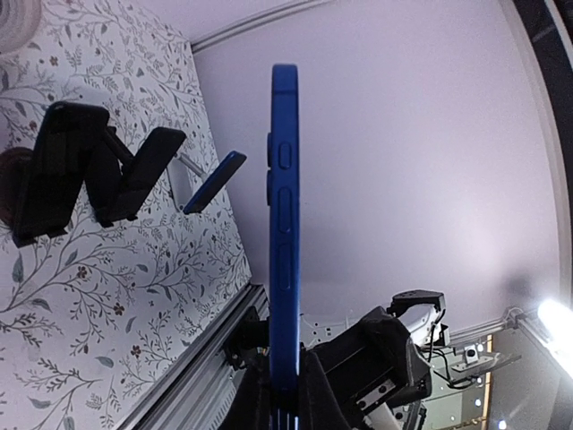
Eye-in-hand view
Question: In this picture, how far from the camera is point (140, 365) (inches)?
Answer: Approx. 13.7 in

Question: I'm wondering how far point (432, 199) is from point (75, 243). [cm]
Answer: Approx. 77.1 cm

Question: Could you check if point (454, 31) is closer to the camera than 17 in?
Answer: No

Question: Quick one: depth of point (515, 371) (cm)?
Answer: Approx. 189.7 cm

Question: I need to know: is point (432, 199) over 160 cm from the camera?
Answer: No

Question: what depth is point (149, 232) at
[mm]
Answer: Approx. 454 mm

